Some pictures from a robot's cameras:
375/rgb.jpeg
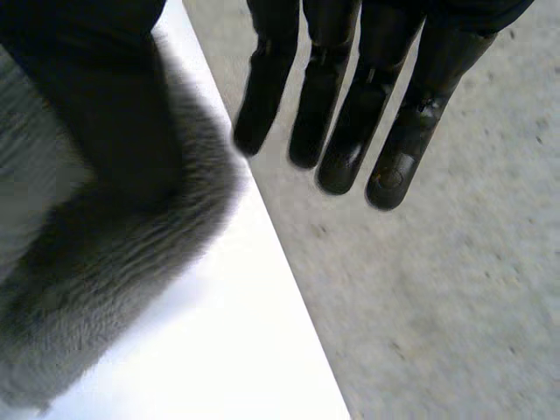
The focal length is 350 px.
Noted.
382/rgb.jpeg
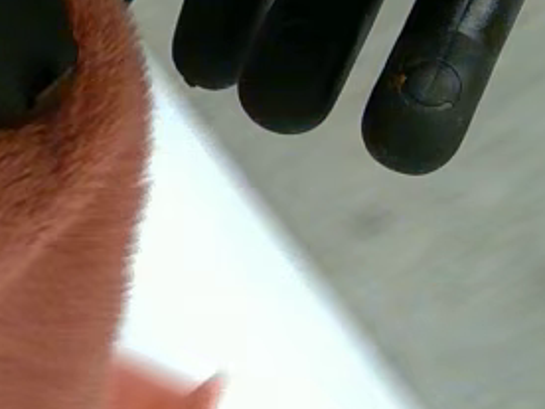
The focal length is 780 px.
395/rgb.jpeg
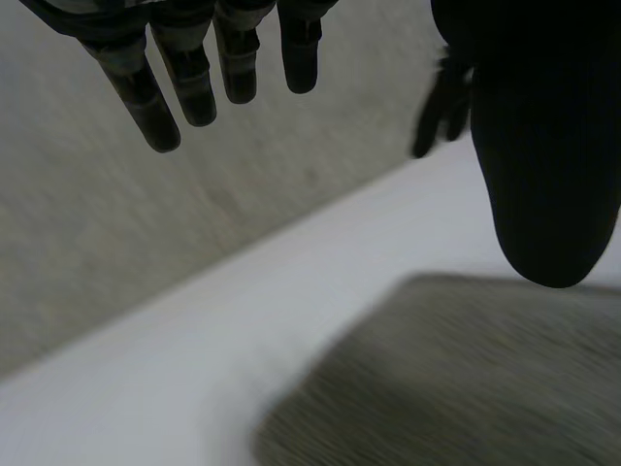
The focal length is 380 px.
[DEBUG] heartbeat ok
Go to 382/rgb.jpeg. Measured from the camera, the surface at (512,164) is 63.1 cm away.
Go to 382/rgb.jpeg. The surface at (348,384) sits 63.1 cm from the camera.
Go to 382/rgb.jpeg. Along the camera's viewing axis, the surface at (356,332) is 70.0 cm out.
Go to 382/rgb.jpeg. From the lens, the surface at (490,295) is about 65.4 cm away.
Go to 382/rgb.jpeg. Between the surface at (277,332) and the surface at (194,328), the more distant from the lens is the surface at (277,332).
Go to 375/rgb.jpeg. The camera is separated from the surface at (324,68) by 13.5 cm.
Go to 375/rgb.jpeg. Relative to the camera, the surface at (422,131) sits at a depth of 11.7 cm.
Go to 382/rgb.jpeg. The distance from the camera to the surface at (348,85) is 67.1 cm.
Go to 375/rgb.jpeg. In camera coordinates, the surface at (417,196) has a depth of 49.9 cm.
